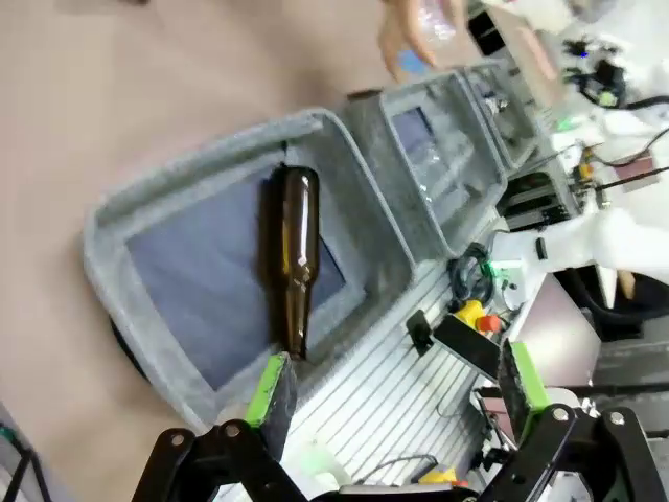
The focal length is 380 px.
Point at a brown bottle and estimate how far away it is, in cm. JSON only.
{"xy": [300, 180], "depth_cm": 37.3}
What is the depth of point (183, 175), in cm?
30.2
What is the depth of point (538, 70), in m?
1.677
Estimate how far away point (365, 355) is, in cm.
65.3
